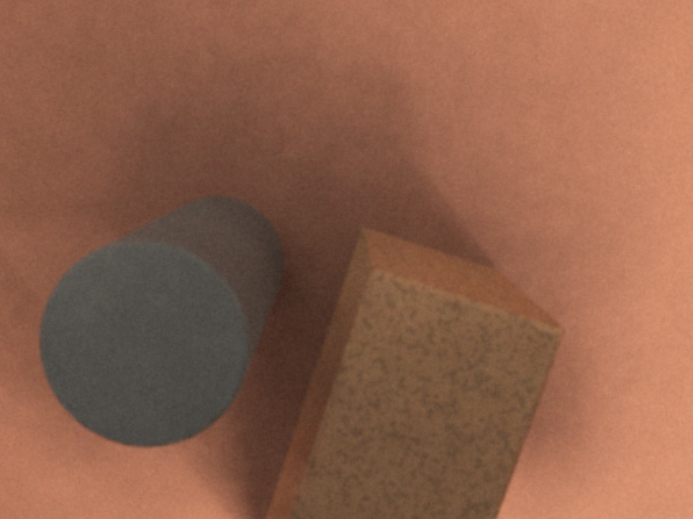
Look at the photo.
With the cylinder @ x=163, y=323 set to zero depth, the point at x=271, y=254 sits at 4 centimetres.
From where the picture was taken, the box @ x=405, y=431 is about 12 centimetres away.
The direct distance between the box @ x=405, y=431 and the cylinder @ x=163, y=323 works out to 4 centimetres.
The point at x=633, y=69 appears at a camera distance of 16 centimetres.
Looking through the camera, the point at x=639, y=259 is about 16 centimetres away.
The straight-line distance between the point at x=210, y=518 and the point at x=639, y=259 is 10 centimetres.
